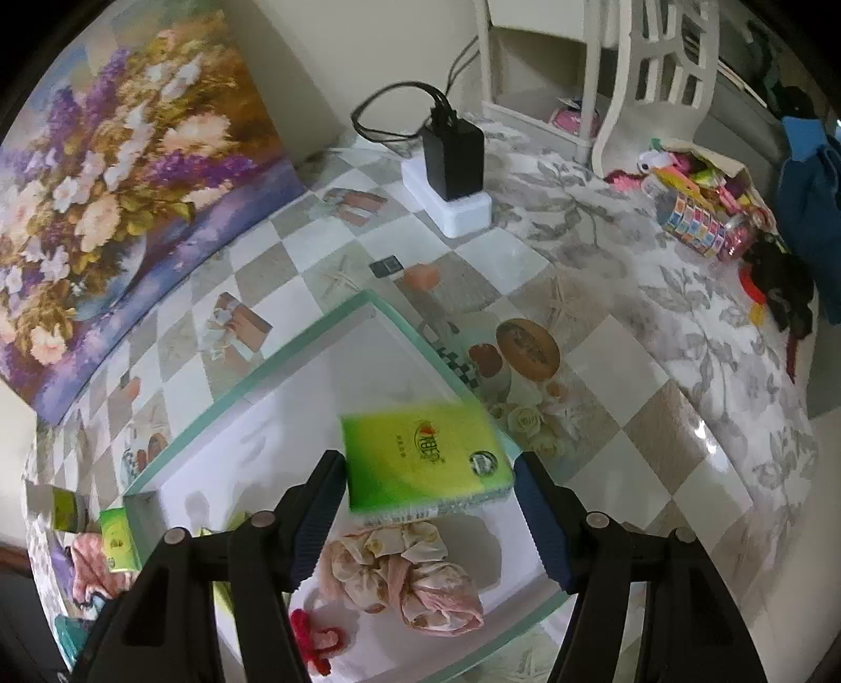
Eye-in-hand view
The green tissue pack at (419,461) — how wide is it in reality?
5.9 cm
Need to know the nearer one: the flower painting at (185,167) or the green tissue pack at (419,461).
The green tissue pack
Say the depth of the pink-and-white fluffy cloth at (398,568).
15.0 cm
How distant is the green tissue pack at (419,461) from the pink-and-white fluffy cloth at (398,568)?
8.2 cm
